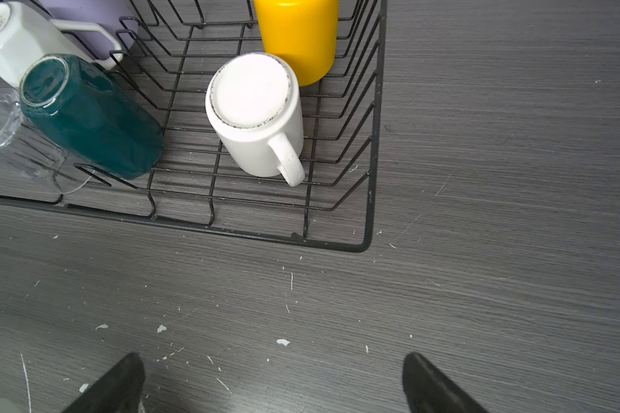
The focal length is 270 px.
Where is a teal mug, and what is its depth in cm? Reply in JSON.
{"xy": [83, 111], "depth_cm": 22.9}
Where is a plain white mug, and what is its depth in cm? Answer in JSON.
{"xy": [252, 93], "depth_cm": 22.6}
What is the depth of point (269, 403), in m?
0.264
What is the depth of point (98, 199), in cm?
34.9
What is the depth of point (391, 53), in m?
0.338
